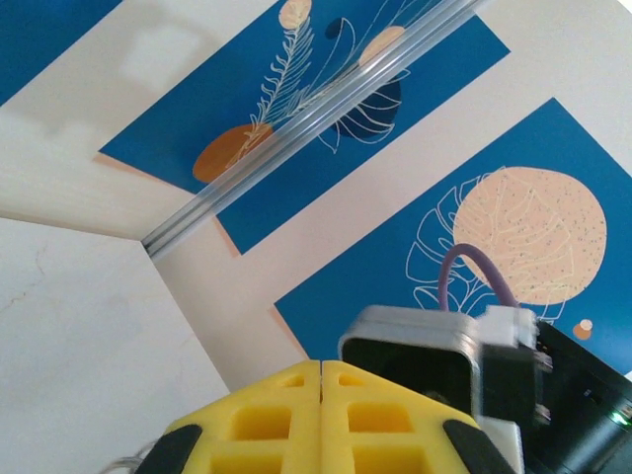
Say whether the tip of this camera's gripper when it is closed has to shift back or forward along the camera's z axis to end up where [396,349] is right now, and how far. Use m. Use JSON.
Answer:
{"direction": "forward", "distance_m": 0.031}

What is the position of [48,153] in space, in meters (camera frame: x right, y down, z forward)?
(-0.312, -0.097, 0.448)

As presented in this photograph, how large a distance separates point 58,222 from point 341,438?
624mm

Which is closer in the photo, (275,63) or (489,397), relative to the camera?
(489,397)

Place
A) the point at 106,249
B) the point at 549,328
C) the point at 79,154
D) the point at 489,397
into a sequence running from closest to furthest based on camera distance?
the point at 489,397, the point at 549,328, the point at 79,154, the point at 106,249

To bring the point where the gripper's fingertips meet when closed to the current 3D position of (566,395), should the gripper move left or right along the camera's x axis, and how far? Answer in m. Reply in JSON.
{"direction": "right", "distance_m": 0.111}

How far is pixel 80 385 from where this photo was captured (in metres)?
0.403

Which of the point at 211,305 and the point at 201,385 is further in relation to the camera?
the point at 211,305

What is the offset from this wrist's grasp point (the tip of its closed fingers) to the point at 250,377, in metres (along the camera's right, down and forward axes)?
(-0.123, 0.224, 0.617)

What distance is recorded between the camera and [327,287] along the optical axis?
0.706m

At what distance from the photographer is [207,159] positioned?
0.662 metres

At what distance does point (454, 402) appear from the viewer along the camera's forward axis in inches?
4.80

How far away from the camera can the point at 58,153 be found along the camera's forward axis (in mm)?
457

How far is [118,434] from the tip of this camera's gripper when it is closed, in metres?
0.415

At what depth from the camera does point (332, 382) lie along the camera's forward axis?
0.256 ft

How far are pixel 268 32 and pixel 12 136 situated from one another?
1.048 ft

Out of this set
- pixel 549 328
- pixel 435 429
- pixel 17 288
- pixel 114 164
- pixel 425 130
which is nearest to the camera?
pixel 435 429

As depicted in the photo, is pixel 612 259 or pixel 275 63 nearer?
pixel 275 63

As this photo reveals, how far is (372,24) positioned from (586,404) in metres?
0.621

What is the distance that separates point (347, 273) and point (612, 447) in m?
0.541

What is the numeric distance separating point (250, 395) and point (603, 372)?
173mm

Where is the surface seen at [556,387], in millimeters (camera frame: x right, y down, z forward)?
(109, 69, 175)

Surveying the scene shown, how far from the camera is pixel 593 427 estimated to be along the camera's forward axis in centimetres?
16.8

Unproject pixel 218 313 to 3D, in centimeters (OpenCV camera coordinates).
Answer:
(-18.6, 14.7, 73.8)

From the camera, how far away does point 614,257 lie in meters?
0.624

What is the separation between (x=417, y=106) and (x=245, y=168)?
0.342 m

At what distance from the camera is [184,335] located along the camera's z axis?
2.097ft
